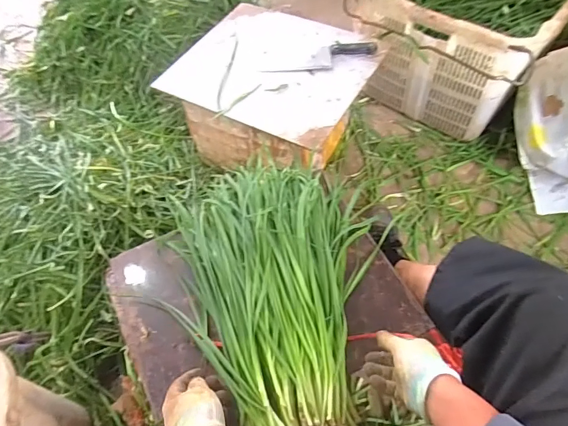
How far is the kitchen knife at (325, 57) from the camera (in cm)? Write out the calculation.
Opposite edges: (260, 72), (376, 43)
Real size across the line of sight: about 28.8 cm
Size in pixels = sqrt((376 - 260)^2 + (72 - 43)^2) = 120 px
Focal length: about 400 px
Distance = focal length * real size / size in pixels = 400 * 28.8 / 120 = 96.0 cm
